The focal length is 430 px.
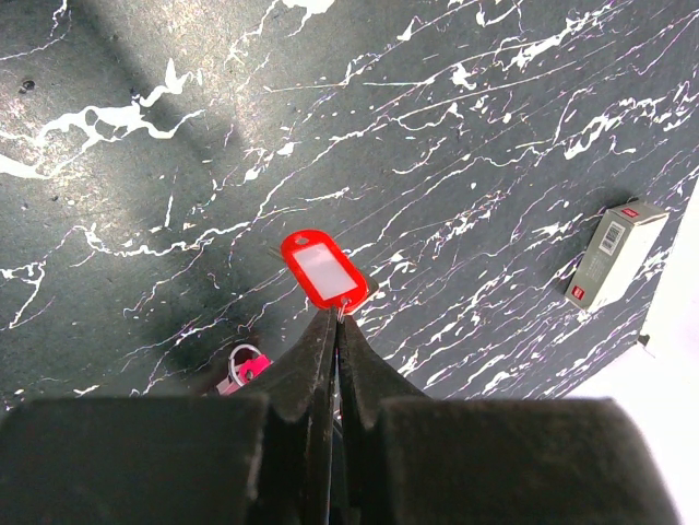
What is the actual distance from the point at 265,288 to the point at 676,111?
15.13 inches

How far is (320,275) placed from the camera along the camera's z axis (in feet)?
0.521

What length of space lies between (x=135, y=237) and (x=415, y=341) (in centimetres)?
26.0

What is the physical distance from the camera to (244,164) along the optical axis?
214 mm

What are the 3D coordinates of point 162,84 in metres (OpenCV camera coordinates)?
(-0.074, -0.075, 0.176)

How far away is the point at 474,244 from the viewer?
343 millimetres

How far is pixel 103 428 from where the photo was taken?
32mm

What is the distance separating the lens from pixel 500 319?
17.47 inches

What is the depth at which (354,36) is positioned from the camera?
7.94 inches

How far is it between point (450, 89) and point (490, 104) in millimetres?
37

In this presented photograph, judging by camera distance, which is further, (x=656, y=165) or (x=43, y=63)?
(x=656, y=165)

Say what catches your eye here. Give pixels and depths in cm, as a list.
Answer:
- red-headed key (322, 267): 16.1 cm

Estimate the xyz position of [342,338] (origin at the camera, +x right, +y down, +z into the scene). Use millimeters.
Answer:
(0, 19, 114)

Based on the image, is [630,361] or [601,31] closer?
[601,31]

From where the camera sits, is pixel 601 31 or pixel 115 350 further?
pixel 601 31

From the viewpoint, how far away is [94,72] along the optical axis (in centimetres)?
16.3

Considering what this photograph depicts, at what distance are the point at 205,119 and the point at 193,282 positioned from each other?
0.092 meters

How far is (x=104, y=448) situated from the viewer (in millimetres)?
31
